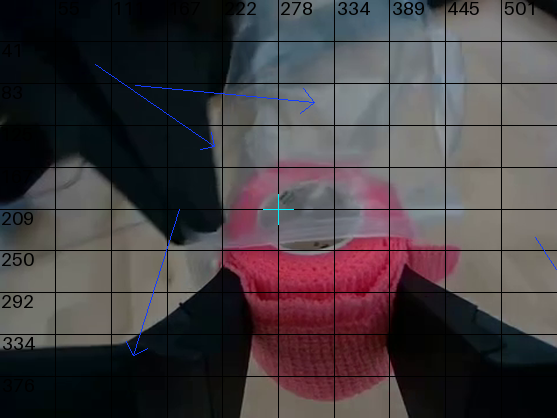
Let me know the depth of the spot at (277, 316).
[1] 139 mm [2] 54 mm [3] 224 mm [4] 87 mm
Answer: 4
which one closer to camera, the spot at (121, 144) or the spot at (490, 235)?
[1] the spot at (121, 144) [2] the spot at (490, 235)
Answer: 1
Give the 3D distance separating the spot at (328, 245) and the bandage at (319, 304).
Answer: 17 mm
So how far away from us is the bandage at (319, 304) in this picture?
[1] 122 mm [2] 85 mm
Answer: 2
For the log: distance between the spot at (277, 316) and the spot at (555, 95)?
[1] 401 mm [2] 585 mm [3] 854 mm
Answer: 1
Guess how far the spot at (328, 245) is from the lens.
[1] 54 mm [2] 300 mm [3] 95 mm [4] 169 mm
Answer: 3
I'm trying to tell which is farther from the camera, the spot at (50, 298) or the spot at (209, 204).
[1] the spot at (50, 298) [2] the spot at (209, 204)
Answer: 1
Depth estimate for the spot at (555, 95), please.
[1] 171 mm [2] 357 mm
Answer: 2
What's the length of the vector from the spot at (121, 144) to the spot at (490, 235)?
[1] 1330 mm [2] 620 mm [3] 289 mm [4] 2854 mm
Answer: 3
